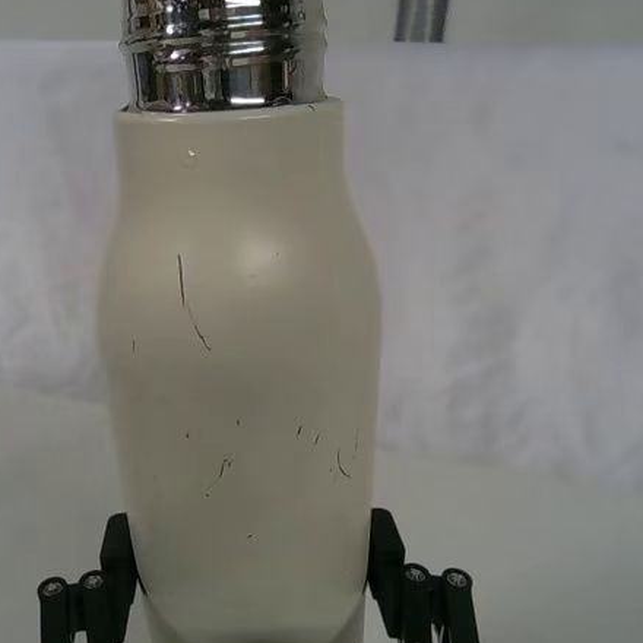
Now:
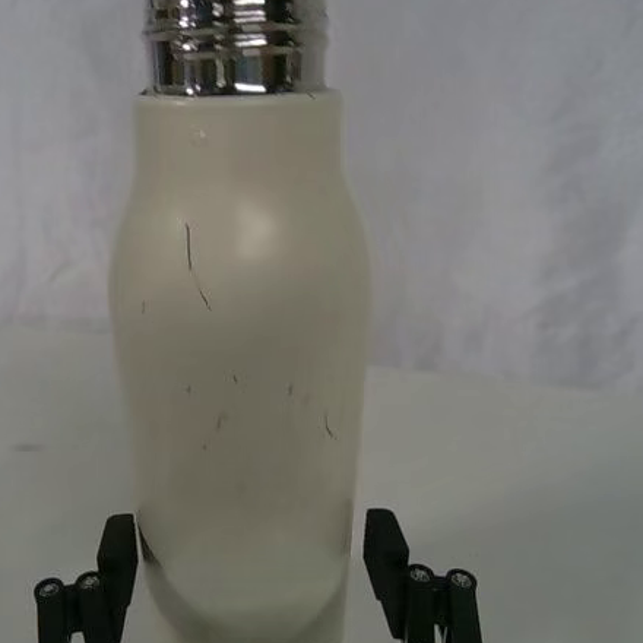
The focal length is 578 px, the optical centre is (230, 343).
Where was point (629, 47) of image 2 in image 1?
[518, 180]
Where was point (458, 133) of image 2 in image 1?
[380, 237]
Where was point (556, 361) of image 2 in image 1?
[463, 437]
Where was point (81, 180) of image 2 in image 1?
[43, 249]
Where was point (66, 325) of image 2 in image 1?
[20, 379]
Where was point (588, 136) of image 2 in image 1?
[488, 248]
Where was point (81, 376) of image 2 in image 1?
[32, 436]
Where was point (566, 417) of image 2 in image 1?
[464, 492]
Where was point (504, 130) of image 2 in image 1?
[419, 238]
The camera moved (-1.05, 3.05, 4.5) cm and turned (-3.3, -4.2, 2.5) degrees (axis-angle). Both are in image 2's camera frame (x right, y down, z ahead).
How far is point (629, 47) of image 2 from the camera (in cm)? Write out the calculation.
In image 1: (518, 180)
Lens distortion: small
With the camera's turn undone = (518, 180) rotated by (3.3, 4.2, -2.5) degrees = (571, 122)
Shift in y = 122 − 47 = 75 px
Pixels from centre = 122 − 343 = -221 px
Depth = (focal length × move down − pixels from centre × move ahead) ÷ shift = (578 × 3.05 − (-221) × 4.5) ÷ 75 = (1762.9 − (-994.5)) ÷ 75 = 2757.4 ÷ 75 = 36.8 cm
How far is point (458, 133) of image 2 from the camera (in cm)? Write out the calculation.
In image 1: (380, 237)
Lens distortion: small
With the camera's turn undone = (380, 237) rotated by (3.3, 4.2, -2.5) degrees = (423, 192)
Shift in y = 192 − 133 = 59 px
Pixels from centre = 192 − 343 = -151 px
Depth = (focal length × move down − pixels from centre × move ahead) ÷ shift = (578 × 3.05 − (-151) × 4.5) ÷ 59 = (1762.9 − (-679.5)) ÷ 59 = 2442.4 ÷ 59 = 41.4 cm
